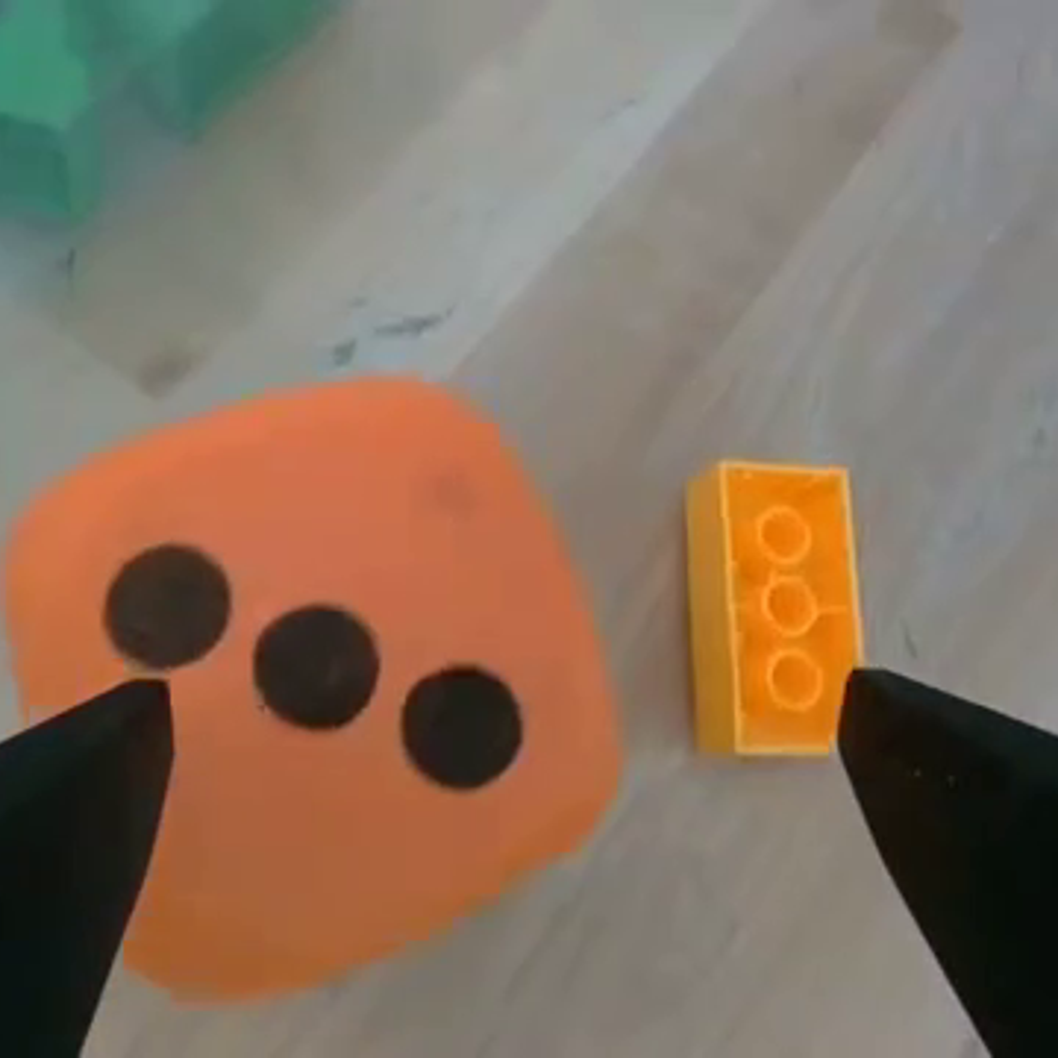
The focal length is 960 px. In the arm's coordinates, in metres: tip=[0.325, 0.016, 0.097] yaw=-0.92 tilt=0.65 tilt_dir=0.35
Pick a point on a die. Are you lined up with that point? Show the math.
Die: at (318, 677)
Where the gripper would land if lowered vertically: (453, 719)
Gap right in the image ~ -0.018 m
Gap up in the image ~ 0.006 m
Image right, in the arm's axes = (cos(yaw), sin(yaw)) = (cos(-0.92), sin(-0.92)) = (0.606, -0.796)
Image up, in the arm's axes = (-sin(yaw), cos(yaw)) = (0.796, 0.606)
Move = gap right * image right + gap up * image up = -0.018 * (0.606, -0.796) + 0.006 * (0.796, 0.606) = (-0.006, 0.018) m
New position = tip + move = (0.325, 0.016) + (-0.006, 0.018) = (0.319, 0.034) m
Length of the move = sqrt((-0.006)**2 + 0.018**2) = 0.019 m
Lined up (within 0.02 m)? 0.019 < 0.02, so yes
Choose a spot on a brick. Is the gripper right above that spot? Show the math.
Brick: at (774, 603)
Where the gripper would land if lowered vertically: (453, 719)
Gap right in the image ~ 0.091 m
Gap up in the image ~ 0.032 m
Image right, in the arm's axes = (cos(yaw), sin(yaw)) = (cos(-0.92), sin(-0.92)) = (0.606, -0.796)
Image up, in the arm's axes = (-sin(yaw), cos(yaw)) = (0.796, 0.606)
Move = gap right * image right + gap up * image up = 0.091 * (0.606, -0.796) + 0.032 * (0.796, 0.606) = (0.081, -0.053) m
New position = tip + move = (0.325, 0.016) + (0.081, -0.053) = (0.406, -0.037) m
Length of the move = sqrt(0.081**2 + (-0.053)**2) = 0.097 m
Lined up (within 0.02 m)? 0.097 >= 0.02, so no
